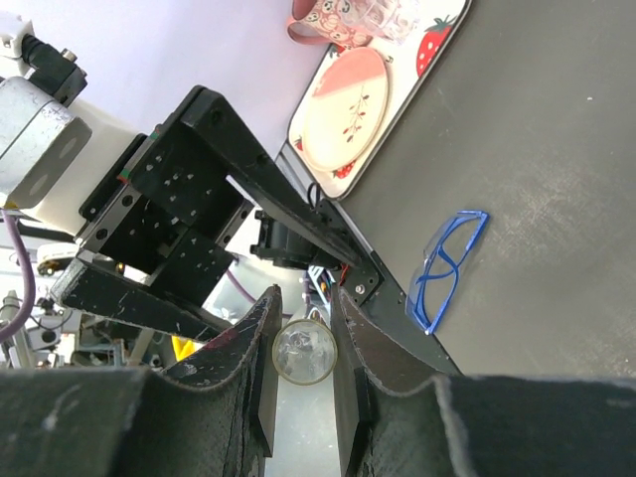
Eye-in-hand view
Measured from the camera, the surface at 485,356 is 16.0 inches away.
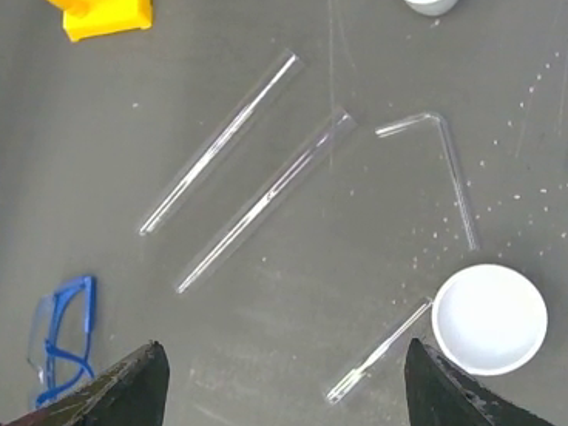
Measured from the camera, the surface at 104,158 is 19.7 inches away.
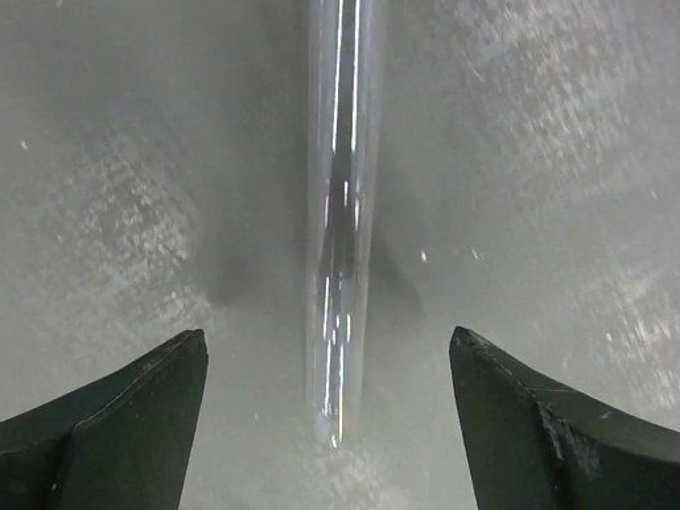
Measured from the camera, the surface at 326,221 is 6.0 inches away.
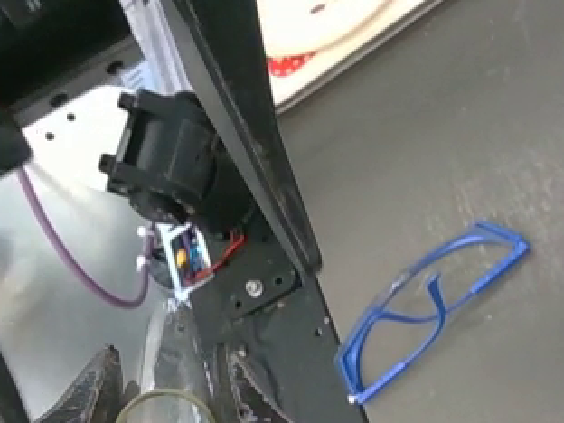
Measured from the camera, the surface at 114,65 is 8.4 inches away.
